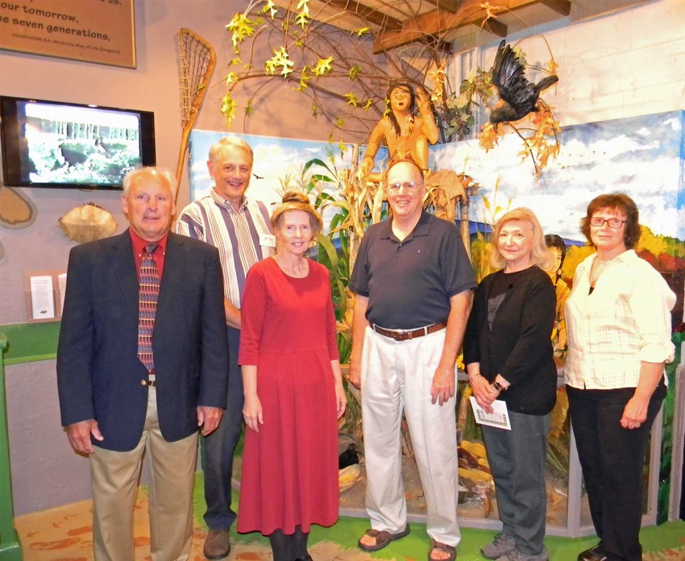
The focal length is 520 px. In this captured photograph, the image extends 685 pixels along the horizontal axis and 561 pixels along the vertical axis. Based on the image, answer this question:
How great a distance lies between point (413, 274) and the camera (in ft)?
7.21

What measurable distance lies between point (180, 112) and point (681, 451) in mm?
3335

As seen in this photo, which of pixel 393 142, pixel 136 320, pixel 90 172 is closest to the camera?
pixel 136 320

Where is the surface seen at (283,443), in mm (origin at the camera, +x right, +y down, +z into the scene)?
(-220, 611, 1950)

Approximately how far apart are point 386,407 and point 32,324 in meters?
1.88

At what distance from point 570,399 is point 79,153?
2.68 meters

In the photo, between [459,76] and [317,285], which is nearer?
[317,285]

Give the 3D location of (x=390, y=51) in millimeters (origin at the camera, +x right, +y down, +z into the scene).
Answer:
(371, -1777, 4031)

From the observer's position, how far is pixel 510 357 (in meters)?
2.11

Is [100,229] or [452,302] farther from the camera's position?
[100,229]

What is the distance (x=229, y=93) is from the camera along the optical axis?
326 cm

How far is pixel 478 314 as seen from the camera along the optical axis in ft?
7.49

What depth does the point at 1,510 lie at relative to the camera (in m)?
2.23

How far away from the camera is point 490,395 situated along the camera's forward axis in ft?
7.13

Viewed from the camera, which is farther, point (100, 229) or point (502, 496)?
point (100, 229)

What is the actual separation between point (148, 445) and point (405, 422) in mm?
1636

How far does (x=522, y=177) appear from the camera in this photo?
3094 millimetres

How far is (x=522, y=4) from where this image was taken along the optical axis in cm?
307

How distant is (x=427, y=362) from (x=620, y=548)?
109 centimetres

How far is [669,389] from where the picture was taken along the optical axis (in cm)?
260

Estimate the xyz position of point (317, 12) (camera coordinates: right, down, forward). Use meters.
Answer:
(-0.17, -1.82, 3.54)

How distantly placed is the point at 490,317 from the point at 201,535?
1.78m

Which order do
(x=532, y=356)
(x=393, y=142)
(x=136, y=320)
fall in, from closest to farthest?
(x=136, y=320) → (x=532, y=356) → (x=393, y=142)
